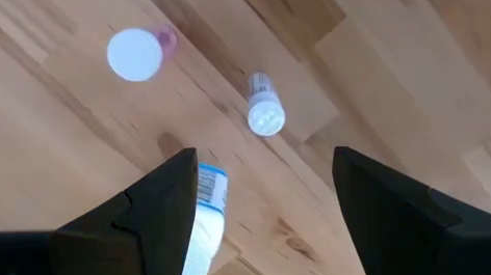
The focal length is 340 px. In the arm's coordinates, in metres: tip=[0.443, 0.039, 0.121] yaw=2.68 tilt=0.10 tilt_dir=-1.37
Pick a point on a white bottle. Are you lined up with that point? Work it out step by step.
White bottle: at (265, 107)
Where the gripper would land: (268, 108)
Offset right in the image ≈ -0.002 m
Offset up in the image ≈ 0.001 m
Image right, in the arm's axes = (cos(yaw), sin(yaw)) = (cos(2.68), sin(2.68)) = (-0.895, 0.445)
Image up, in the arm's axes = (-sin(yaw), cos(yaw)) = (-0.445, -0.895)
Move = offset right × image right + offset up × image up = -0.002 × (-0.895, 0.445) + 0.001 × (-0.445, -0.895) = (0.001, -0.002) m
Target = tip + move = (0.443, 0.039) + (0.001, -0.002) = (0.444, 0.037) m
Distance to move = √(0.001² + (-0.002)²) = 0.002 m
Lined up (within 0.02 m)? 0.002 < 0.02, so yes
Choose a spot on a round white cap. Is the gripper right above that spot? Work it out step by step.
Round white cap: at (133, 47)
Where the gripper would land: (268, 108)
Offset right in the image ≈ -0.067 m
Offset up in the image ≈ 0.028 m
Image right, in the arm's axes = (cos(yaw), sin(yaw)) = (cos(2.68), sin(2.68)) = (-0.895, 0.445)
Image up, in the arm's axes = (-sin(yaw), cos(yaw)) = (-0.445, -0.895)
Move = offset right × image right + offset up × image up = -0.067 × (-0.895, 0.445) + 0.028 × (-0.445, -0.895) = (0.048, -0.055) m
Target = tip + move = (0.443, 0.039) + (0.048, -0.055) = (0.491, -0.016) m
Distance to move = √(0.048² + (-0.055)²) = 0.073 m
Lined up (within 0.02 m)? 0.073 ≥ 0.02, so no
